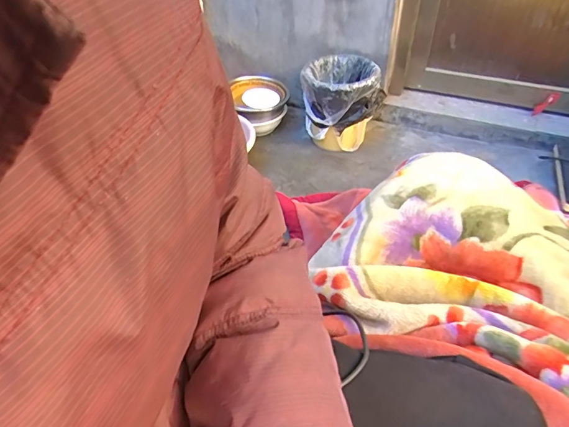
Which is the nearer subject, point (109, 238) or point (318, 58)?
point (109, 238)

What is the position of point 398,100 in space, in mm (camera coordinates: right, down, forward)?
(394, -392, 1395)

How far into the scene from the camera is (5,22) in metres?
0.061

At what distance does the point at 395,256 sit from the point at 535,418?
0.342 meters

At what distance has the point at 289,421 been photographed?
0.704 ft

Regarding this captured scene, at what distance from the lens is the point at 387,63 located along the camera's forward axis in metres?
1.203

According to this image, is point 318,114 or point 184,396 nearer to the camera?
point 184,396

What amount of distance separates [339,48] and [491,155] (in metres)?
0.591

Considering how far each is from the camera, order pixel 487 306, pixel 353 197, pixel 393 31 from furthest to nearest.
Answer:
pixel 393 31, pixel 353 197, pixel 487 306

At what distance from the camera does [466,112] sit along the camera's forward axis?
140.4 cm

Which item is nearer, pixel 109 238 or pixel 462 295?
pixel 109 238

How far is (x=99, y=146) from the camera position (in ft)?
0.387

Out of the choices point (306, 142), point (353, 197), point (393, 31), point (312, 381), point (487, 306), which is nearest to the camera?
point (312, 381)

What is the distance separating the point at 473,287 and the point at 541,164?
0.791 m

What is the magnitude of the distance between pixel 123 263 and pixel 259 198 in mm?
181

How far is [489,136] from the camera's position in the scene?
1.294 metres

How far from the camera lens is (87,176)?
0.382 feet

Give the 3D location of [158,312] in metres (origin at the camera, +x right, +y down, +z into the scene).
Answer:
(-0.043, 0.034, 0.138)

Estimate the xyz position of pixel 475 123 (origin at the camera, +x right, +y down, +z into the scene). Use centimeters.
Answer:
(61.0, -28.7, 128.8)

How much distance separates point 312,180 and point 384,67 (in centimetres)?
40.0

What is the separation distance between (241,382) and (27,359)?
142mm

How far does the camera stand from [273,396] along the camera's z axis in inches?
8.74

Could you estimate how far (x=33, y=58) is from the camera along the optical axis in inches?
2.47
